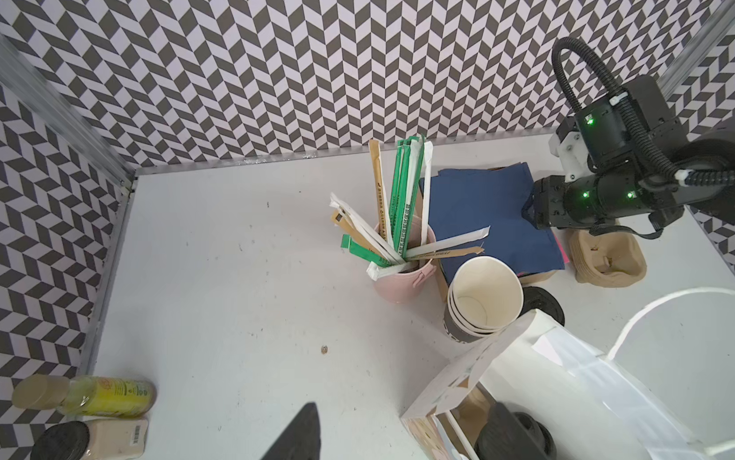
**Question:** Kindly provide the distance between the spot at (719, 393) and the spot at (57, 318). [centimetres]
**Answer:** 104.0 centimeters

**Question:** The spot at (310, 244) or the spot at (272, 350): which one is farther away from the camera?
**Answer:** the spot at (310, 244)

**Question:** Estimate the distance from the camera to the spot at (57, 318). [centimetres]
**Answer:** 48.4 centimeters

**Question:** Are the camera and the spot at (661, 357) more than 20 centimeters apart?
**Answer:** yes

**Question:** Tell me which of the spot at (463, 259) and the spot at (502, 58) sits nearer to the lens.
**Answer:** the spot at (463, 259)

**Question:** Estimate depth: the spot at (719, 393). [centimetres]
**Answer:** 42.6 centimeters

